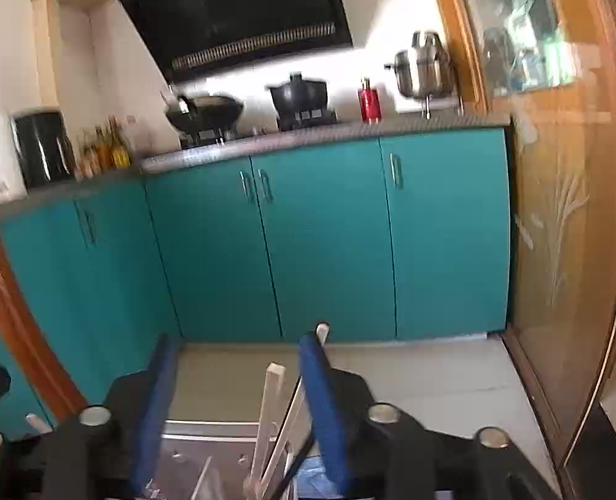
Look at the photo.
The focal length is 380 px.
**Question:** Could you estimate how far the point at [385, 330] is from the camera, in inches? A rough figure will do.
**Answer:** The point at [385, 330] sits about 52 in away.

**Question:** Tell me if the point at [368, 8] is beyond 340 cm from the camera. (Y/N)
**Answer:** N

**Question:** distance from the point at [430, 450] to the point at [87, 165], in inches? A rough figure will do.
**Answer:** About 64 in apart.

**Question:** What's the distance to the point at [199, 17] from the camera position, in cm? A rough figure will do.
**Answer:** I'd estimate 130 cm.

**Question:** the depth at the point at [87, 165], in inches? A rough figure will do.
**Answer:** I'd say 53 in.

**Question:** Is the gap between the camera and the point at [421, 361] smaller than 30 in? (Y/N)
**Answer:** N

